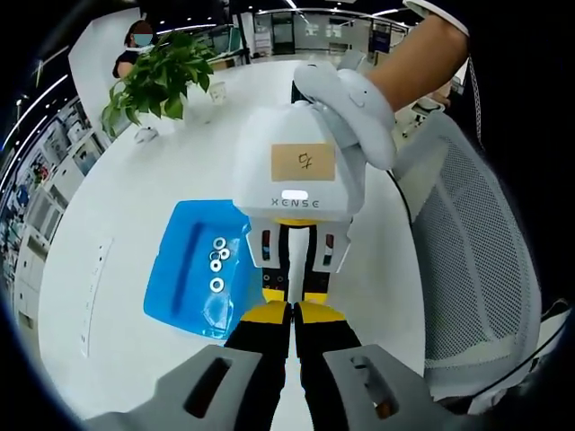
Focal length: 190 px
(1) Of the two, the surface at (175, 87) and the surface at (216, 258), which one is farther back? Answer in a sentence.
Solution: The surface at (175, 87) is more distant.
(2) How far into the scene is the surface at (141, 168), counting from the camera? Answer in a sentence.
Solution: The surface at (141, 168) sits about 40.5 cm away.
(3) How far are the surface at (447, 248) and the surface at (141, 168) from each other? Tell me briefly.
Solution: ~72.8 cm
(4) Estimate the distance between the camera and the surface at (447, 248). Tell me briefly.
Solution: 22.7 cm from the camera.
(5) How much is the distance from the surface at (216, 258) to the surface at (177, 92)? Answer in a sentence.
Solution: That's roughly 45.4 cm.
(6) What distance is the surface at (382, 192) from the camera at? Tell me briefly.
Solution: 30.5 cm from the camera.
